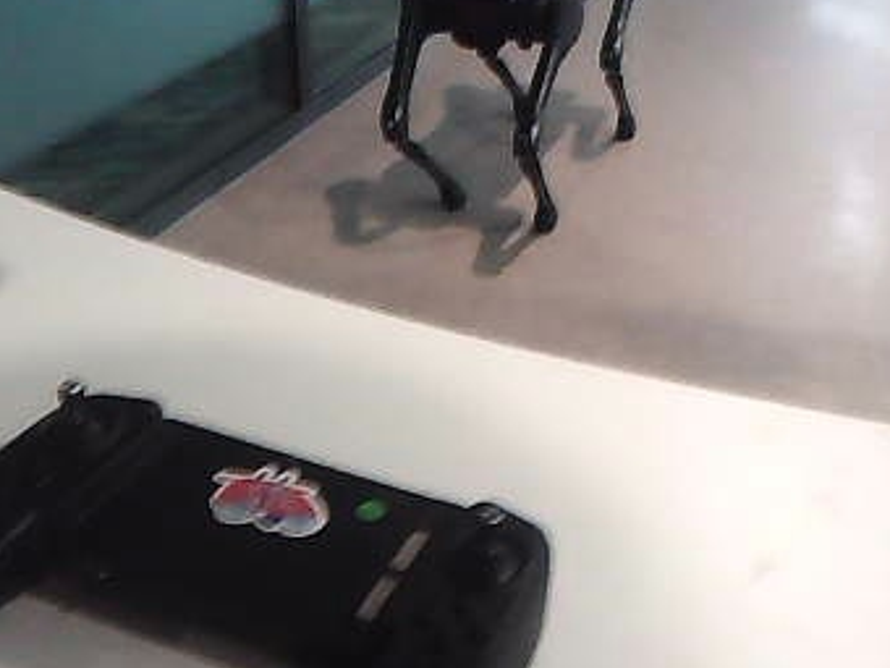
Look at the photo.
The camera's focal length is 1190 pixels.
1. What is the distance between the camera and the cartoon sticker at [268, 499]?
17.8 inches.
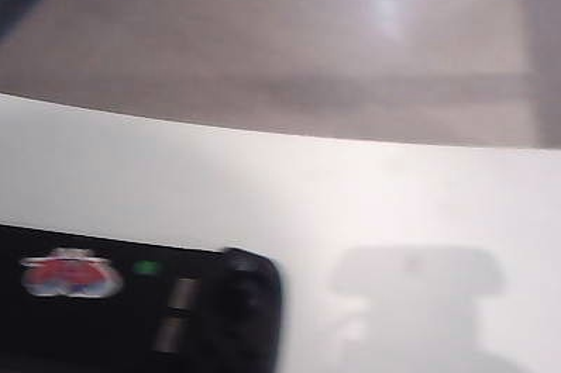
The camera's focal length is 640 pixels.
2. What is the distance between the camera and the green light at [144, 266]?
13.2 inches.
